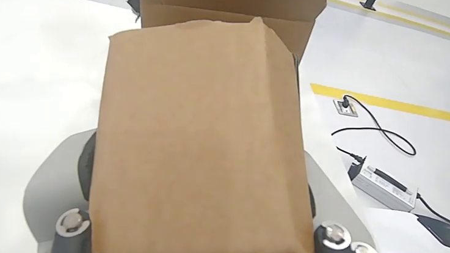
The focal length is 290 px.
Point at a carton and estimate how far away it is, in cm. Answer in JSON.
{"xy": [200, 146], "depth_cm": 9.2}
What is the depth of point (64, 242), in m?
0.08
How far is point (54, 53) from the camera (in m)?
0.39
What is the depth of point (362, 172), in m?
1.20
